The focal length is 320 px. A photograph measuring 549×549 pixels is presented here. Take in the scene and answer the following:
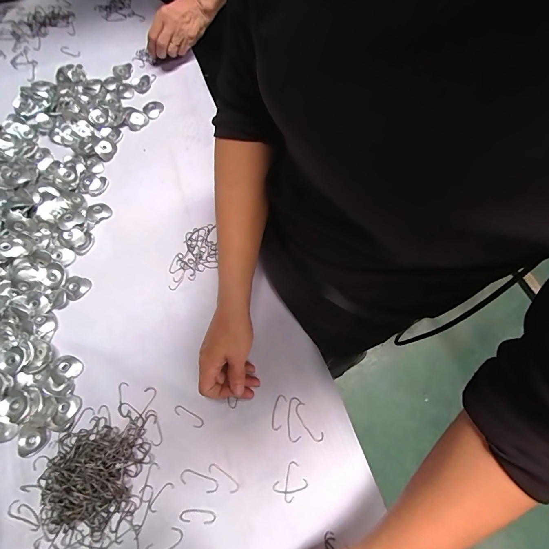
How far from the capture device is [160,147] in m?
0.559

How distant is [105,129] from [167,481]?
1.844 feet

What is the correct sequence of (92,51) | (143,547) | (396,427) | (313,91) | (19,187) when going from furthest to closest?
1. (396,427)
2. (92,51)
3. (19,187)
4. (143,547)
5. (313,91)

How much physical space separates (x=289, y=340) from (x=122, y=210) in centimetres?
33.5

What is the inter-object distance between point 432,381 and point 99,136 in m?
1.239

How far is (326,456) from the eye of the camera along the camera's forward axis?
0.382m

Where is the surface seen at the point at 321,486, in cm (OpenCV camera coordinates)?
(5.5, 24.6, 37.2)

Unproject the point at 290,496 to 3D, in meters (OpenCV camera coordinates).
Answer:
(0.019, 0.256, 0.370)

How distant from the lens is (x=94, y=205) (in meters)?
0.507

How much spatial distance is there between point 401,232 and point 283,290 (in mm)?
217

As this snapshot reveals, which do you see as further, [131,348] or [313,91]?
[131,348]

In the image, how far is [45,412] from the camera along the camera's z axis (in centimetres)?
39.5

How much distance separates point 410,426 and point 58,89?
52.89 inches

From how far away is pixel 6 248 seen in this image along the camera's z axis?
443 mm

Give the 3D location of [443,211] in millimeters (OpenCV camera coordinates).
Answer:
(101, -38, 191)

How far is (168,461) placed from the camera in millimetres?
382

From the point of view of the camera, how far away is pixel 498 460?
233mm

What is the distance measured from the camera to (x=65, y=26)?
69.1 centimetres

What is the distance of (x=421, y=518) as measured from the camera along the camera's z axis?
253 millimetres

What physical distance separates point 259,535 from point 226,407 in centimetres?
14.0

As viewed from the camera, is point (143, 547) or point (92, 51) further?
point (92, 51)

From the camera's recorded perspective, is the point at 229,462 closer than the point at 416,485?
No

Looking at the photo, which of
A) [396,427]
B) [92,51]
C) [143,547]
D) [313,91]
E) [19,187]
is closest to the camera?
[313,91]
